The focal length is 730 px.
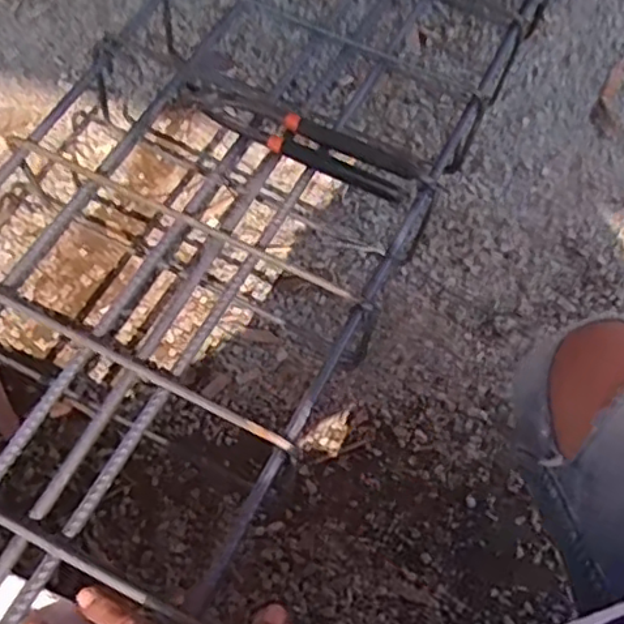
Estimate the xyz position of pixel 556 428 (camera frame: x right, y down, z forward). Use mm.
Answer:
(161, 77, 477)

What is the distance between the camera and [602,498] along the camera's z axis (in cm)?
43.7

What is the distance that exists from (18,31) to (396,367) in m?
0.652

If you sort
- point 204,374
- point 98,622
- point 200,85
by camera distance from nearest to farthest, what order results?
point 98,622 < point 200,85 < point 204,374

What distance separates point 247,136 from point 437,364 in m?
0.309

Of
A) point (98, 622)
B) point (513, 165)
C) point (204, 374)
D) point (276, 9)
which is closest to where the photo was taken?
point (98, 622)

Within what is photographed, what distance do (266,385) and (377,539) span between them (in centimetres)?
18.5

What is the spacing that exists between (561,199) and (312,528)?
18.89 inches

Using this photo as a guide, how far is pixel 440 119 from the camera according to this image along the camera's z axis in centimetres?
90.7

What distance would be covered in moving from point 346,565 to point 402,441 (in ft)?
0.428

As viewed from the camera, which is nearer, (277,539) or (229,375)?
(277,539)

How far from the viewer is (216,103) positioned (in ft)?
2.104

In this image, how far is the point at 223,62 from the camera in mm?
923

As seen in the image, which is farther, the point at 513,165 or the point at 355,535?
the point at 513,165

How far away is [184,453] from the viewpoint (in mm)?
713

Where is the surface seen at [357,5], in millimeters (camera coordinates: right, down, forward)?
(61, -415, 985)

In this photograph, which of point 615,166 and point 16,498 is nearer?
point 16,498

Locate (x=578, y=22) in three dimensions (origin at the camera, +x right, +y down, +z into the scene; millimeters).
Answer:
(366, -396, 990)

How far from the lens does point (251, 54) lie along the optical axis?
3.087 ft

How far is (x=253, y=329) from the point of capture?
77.1 cm

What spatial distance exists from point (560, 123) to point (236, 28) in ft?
1.433

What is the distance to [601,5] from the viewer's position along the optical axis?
101.0 centimetres

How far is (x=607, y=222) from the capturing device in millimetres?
849
